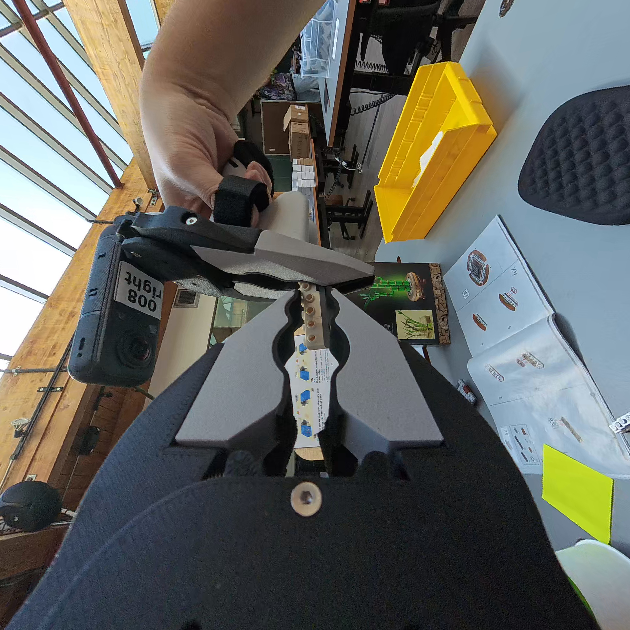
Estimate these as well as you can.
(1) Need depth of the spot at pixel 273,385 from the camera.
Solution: 7.9cm
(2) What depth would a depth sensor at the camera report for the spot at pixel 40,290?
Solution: 343.5cm
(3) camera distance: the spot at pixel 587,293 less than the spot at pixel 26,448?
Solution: yes
